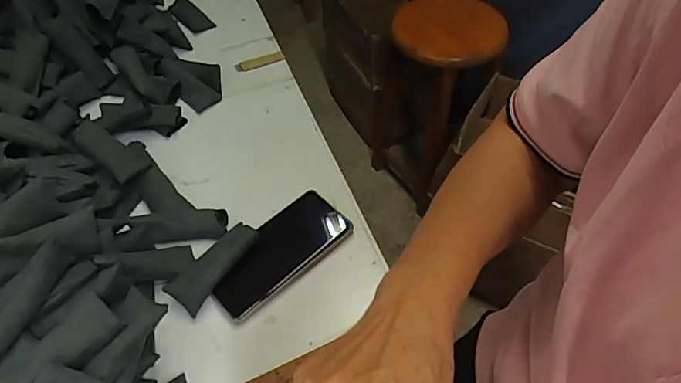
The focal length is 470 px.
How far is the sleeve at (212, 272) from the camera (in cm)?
48.2
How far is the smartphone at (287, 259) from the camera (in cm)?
49.9
